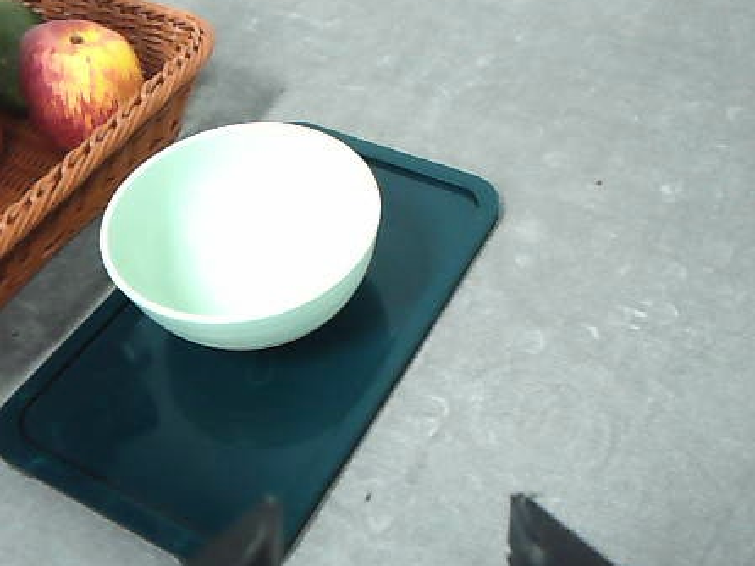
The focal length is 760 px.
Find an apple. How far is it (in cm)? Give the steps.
Pixel: (78, 65)
Endpoints: (33, 28), (109, 117)
Apparent size = sqrt((109 - 33)^2 + (117 - 28)^2) = 117 px
Physical size ≈ 6.5 cm
Depth = focal length * physical size / apparent size = 760 * 6.5 / 117 = 42.2 cm
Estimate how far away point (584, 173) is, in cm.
46.1
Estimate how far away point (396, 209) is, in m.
0.45
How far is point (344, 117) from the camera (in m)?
0.50
